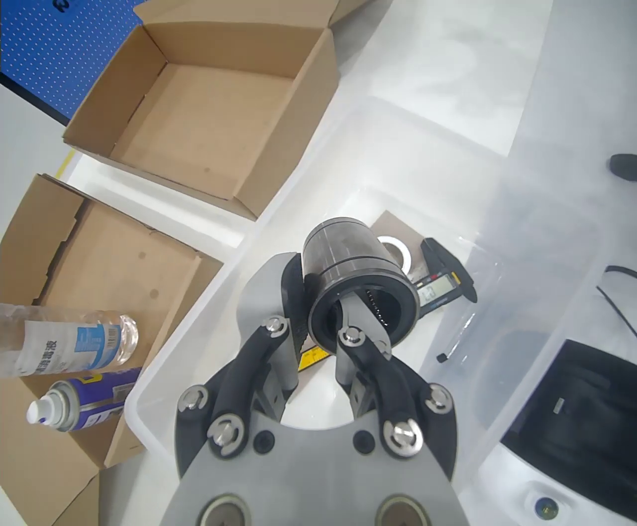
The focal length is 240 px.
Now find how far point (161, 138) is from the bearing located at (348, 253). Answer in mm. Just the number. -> 378
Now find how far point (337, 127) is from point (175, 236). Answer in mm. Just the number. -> 238
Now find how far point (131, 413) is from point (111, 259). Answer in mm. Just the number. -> 237
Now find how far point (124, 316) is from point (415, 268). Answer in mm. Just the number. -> 334
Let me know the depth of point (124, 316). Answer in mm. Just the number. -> 275
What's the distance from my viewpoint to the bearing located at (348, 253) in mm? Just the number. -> 123
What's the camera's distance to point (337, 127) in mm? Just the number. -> 196
